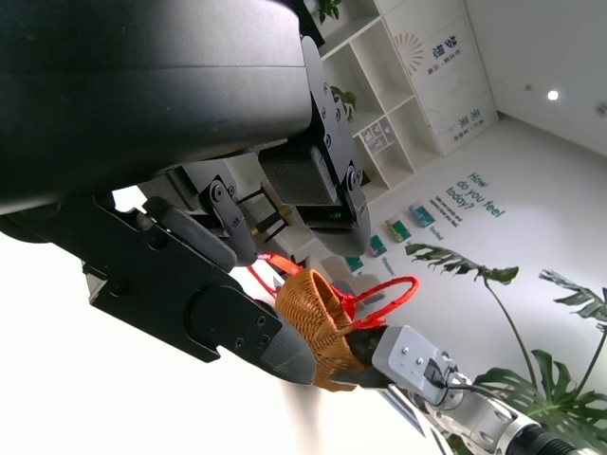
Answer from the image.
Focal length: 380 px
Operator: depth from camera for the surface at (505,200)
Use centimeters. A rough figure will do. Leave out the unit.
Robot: 330
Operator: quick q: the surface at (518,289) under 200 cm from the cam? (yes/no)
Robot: no
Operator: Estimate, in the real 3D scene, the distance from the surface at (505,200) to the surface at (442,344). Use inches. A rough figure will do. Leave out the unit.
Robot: 56
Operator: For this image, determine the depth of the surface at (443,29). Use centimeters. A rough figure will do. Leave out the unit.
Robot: 345
